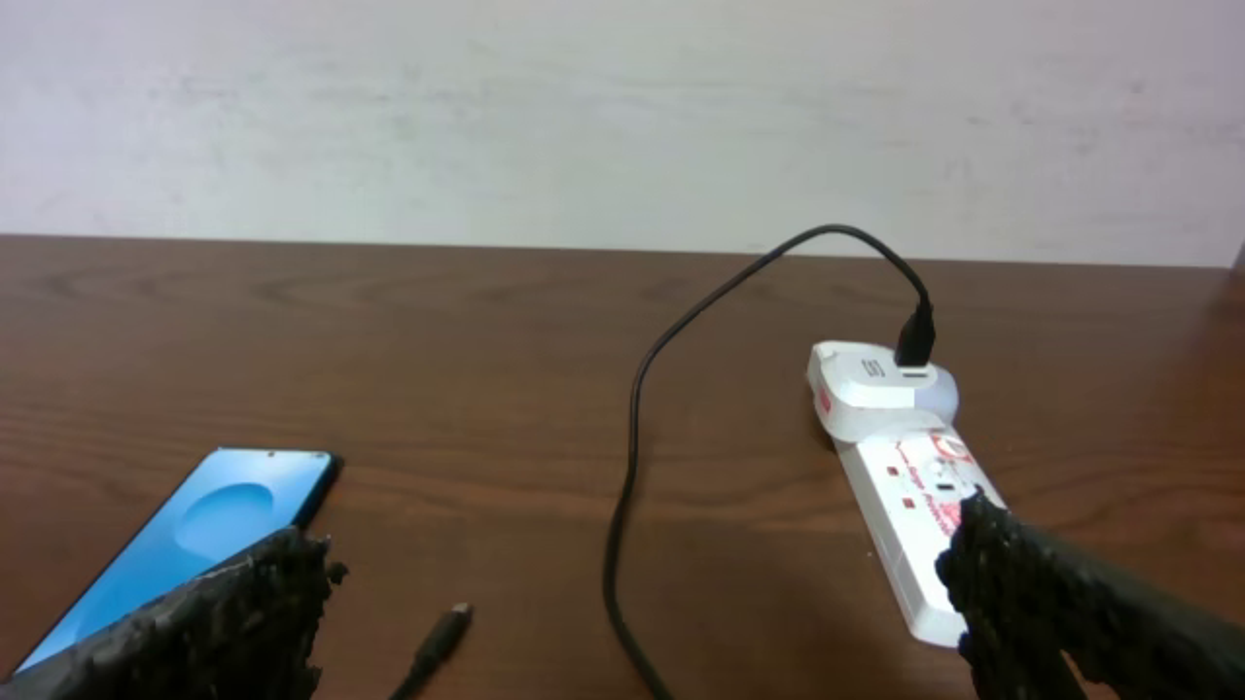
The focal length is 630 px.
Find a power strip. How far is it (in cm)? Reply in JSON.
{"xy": [888, 405], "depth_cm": 32.6}
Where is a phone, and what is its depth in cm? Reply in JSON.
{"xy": [253, 492], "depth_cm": 31.9}
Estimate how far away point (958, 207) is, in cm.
58.0
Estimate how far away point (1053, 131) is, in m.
0.542
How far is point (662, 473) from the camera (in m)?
0.348
